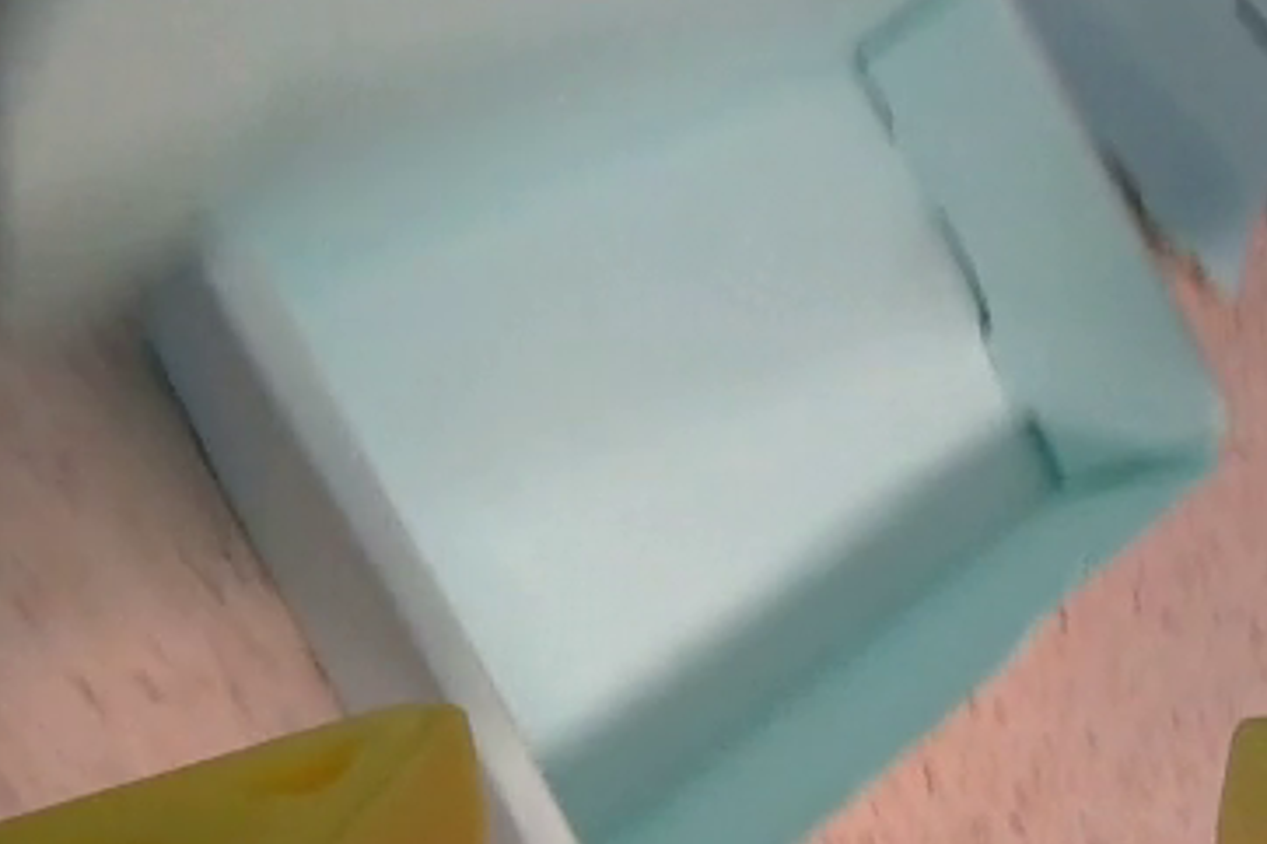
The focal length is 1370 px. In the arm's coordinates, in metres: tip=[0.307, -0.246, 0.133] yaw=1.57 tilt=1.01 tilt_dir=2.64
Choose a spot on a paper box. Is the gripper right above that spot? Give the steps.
Paper box: pixel (680, 439)
Going straight down, the gripper lands at: (313, 787)
Error right in the picture ≈ 0.054 m
Error up in the picture ≈ 0.058 m
Picture right, in the arm's axes = (cos(yaw), sin(yaw)) = (cos(1.57), sin(1.57)) = (0.001, 1.000)
Picture up, in the arm's axes = (-sin(yaw), cos(yaw)) = (-1.000, 0.001)
Move = error right × picture right + error up × picture up = 0.054 × (0.001, 1.000) + 0.058 × (-1.000, 0.001) = (-0.058, 0.054) m
Target = tip + move = (0.307, -0.246) + (-0.058, 0.054) = (0.249, -0.192) m
Distance to move = √((-0.058)² + 0.054²) = 0.079 m
Lined up (within 0.02 m)? 0.079 ≥ 0.02, so no
